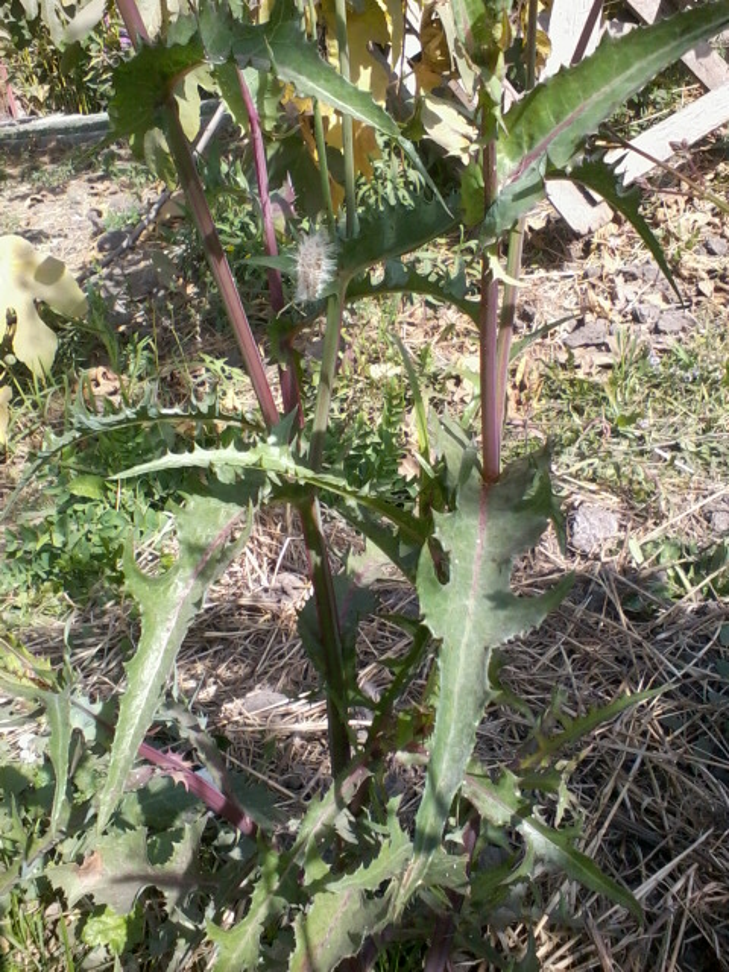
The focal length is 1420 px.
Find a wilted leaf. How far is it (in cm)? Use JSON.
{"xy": [169, 620], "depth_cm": 70.1}
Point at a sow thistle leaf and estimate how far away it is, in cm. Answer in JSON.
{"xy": [474, 626], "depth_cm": 66.1}
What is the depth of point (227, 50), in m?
0.651
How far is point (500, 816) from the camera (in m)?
0.789
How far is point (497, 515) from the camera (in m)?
0.709
